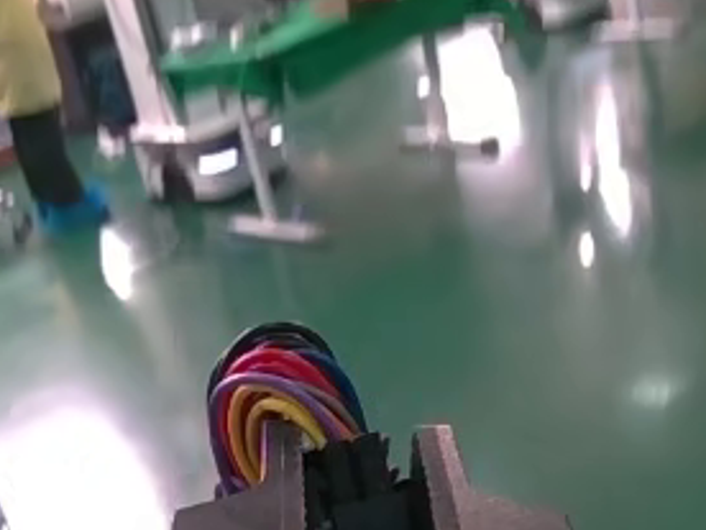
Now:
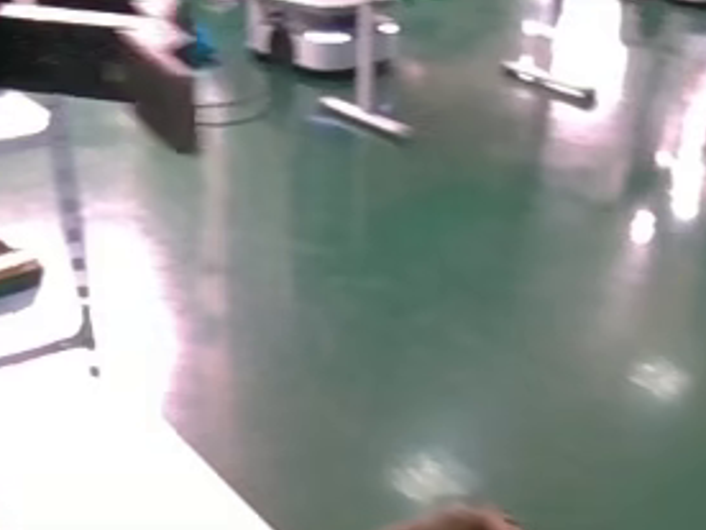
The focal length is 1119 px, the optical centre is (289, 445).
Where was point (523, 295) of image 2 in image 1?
[477, 366]
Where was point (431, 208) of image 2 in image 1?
[362, 302]
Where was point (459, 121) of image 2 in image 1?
[368, 207]
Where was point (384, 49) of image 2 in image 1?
[277, 158]
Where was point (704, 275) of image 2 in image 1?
[659, 279]
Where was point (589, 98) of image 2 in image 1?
[491, 147]
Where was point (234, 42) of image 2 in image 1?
[131, 191]
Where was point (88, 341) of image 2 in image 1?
out of view
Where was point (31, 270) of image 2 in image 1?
out of view
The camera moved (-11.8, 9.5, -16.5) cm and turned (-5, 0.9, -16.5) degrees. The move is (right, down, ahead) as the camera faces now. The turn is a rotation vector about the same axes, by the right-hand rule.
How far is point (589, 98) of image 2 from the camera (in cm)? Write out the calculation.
Same point in image 1: (491, 147)
Lens distortion: small
Corrected for the turn = (491, 147) rotated by (5, -0.9, 16.5) degrees = (570, 112)
Shift in x = 570 − 589 = -19 px
Pixels from centre = 570 − 289 = 281 px
Depth = (focal length × move right − pixels from centre × move ahead) / shift = (1119 × (-11.8) − 281 × (-16.5)) / (-19) = (-13204.2 − (-4636.5)) / (-19) = -8567.7 / (-19) = 450.9 cm
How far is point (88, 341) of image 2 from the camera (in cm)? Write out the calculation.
Same point in image 1: out of view, so can't triangulate
Estimated depth ≈ 195.2 cm
